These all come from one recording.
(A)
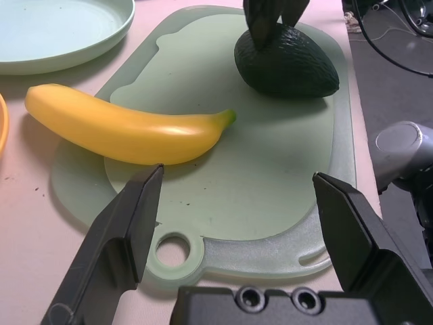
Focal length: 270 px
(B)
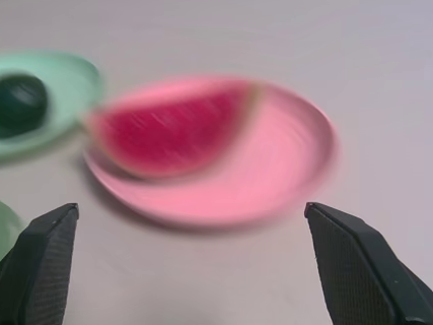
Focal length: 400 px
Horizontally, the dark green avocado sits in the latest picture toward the left.
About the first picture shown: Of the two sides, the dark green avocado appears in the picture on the right.
